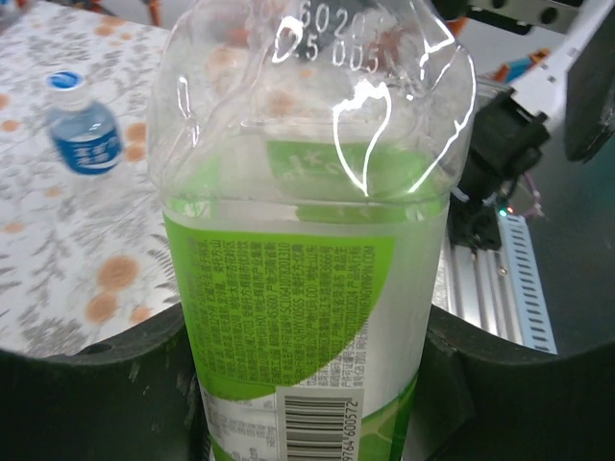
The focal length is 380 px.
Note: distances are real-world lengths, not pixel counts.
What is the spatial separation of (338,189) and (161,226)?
0.424 m

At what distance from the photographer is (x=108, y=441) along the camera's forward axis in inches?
2.39

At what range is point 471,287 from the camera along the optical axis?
1.513ft

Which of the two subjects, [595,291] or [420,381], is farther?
[595,291]

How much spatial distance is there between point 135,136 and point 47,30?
29.2 centimetres

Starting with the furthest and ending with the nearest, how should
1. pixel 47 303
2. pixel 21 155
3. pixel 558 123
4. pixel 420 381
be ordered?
pixel 21 155 > pixel 558 123 > pixel 47 303 > pixel 420 381

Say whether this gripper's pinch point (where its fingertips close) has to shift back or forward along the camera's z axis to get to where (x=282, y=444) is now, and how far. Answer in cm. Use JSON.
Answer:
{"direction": "back", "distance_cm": 7.4}

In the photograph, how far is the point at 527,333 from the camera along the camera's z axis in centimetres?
43.7

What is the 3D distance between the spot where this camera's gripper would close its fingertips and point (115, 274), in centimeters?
32.4

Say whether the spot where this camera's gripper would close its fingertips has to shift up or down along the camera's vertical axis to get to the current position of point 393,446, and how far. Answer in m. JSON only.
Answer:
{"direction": "down", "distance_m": 0.028}

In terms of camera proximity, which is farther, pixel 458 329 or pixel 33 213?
pixel 33 213

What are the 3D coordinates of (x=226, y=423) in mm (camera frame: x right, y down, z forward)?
(-16, 40, 78)

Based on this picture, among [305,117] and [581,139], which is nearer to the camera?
[305,117]

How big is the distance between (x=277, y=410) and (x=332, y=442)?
0.013 m

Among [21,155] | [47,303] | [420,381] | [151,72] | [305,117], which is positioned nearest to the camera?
[305,117]

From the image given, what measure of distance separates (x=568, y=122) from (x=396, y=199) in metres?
0.093

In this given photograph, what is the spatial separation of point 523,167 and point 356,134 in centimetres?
45.6

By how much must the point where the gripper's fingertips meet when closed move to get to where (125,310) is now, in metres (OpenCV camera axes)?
(-0.183, 0.062, 0.231)

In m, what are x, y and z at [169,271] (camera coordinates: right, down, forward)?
(-0.147, 0.044, 0.412)

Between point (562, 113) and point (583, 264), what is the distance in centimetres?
23.3

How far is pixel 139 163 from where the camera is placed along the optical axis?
0.487m

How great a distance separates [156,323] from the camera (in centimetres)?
9.2

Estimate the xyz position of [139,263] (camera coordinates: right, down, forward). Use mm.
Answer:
(-180, 36, 412)

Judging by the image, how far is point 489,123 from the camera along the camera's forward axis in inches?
17.07

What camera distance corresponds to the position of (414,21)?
5.9 cm

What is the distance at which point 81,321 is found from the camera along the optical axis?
0.368 metres

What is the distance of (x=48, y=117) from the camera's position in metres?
0.346
